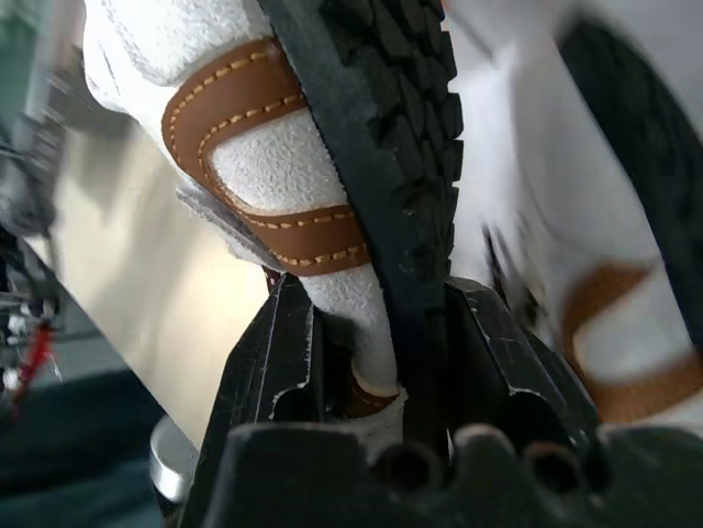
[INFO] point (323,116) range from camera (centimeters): 5.8
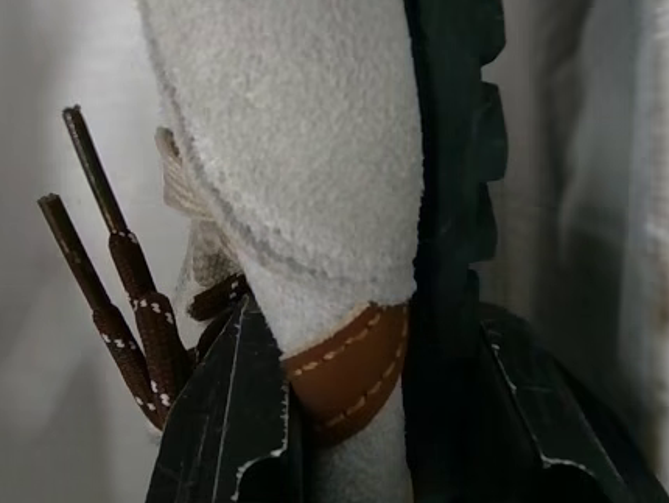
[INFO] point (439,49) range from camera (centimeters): 6.5
